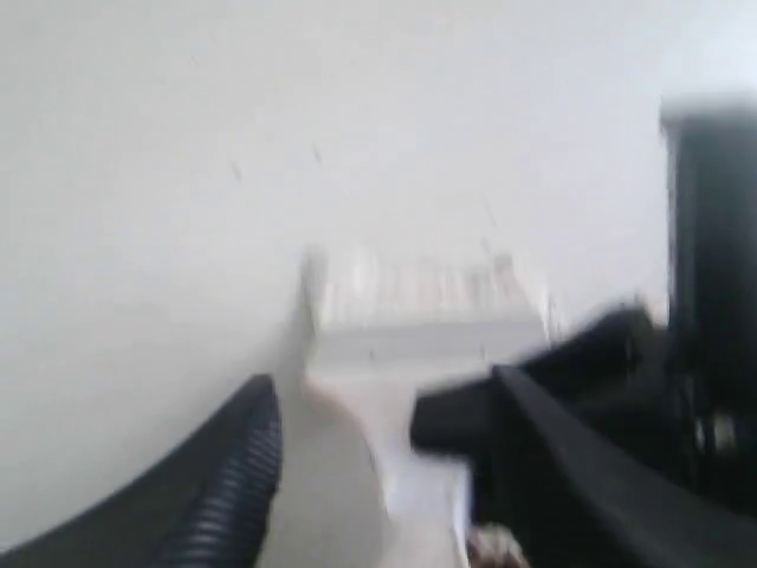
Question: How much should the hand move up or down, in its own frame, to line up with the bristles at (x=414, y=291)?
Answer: 3.7 centimeters down.

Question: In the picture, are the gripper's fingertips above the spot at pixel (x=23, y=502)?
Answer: Yes.

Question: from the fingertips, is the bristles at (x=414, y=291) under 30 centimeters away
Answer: Yes.

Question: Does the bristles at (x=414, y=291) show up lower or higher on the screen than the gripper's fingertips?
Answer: Higher.

